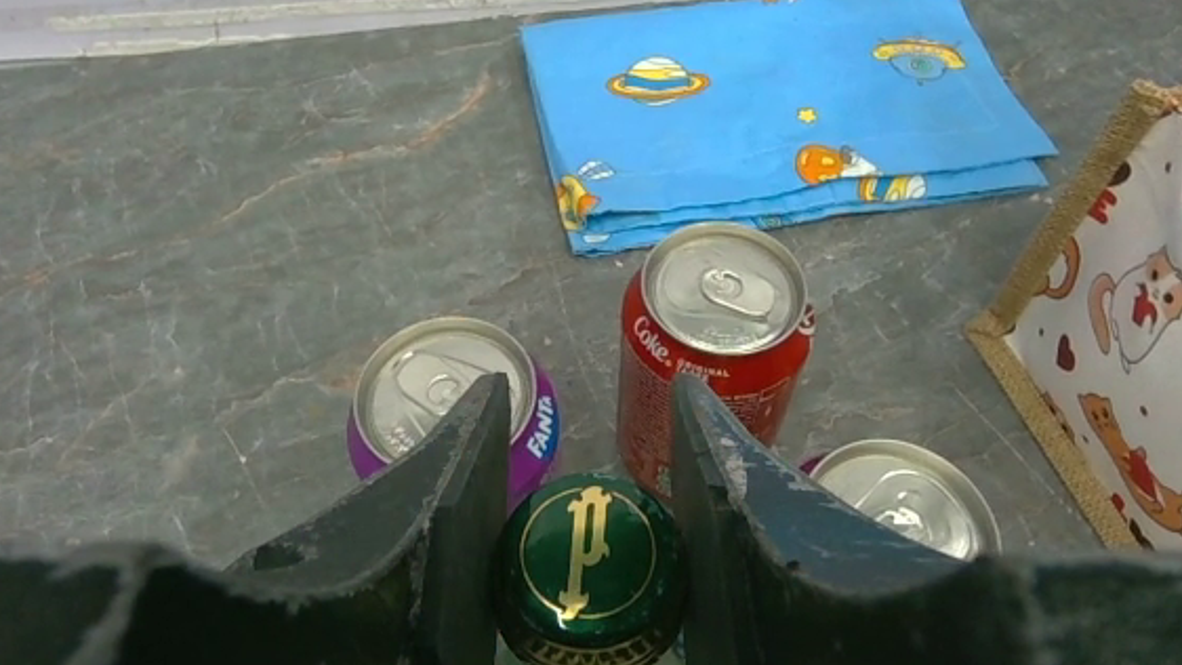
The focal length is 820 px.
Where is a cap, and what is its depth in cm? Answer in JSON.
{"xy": [587, 567], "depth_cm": 10.9}
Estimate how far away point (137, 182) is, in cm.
44.9
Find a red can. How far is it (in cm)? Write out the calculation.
Location: (720, 310)
Opposite edges: (622, 358), (803, 364)
Apparent size = √((803 - 622)² + (364 - 358)²) = 181 px
True size ≈ 5.9 cm
Distance = focal length · true size / apparent size = 820 · 5.9 / 181 = 26.7 cm
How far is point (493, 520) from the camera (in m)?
0.085
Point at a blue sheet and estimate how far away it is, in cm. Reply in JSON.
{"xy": [781, 110], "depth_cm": 47.2}
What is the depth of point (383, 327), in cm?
39.3
